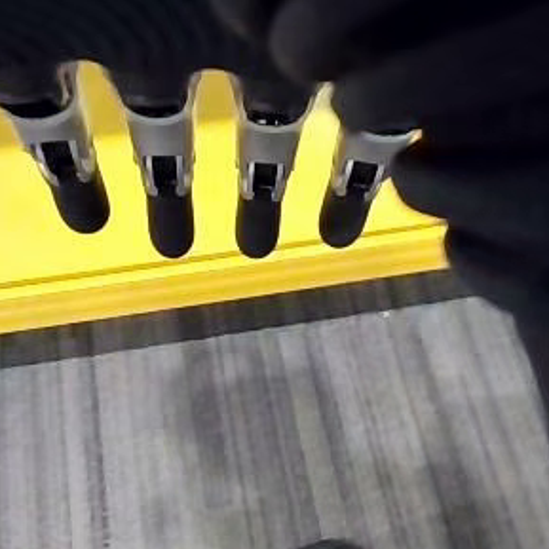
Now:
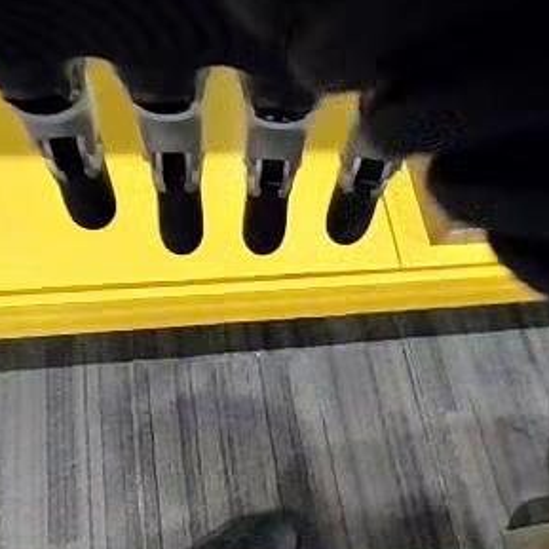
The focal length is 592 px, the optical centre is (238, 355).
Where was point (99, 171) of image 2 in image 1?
on the gripper
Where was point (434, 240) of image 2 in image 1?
out of view
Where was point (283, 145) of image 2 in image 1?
on the gripper
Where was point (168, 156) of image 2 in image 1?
on the gripper
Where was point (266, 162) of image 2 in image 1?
on the gripper
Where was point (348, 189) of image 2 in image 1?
on the gripper
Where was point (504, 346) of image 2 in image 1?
out of view
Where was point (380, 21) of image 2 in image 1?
on the gripper
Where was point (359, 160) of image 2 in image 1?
on the gripper
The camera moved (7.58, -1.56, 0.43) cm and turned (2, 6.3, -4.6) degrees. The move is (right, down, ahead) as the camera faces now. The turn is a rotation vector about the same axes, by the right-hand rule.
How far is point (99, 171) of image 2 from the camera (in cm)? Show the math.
Same point in image 1: it moves with the camera, so can't triangulate
Estimated depth: about 15.0 cm
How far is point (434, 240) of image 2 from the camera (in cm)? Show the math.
Same point in image 1: out of view, so can't triangulate
Estimated depth: about 49.0 cm
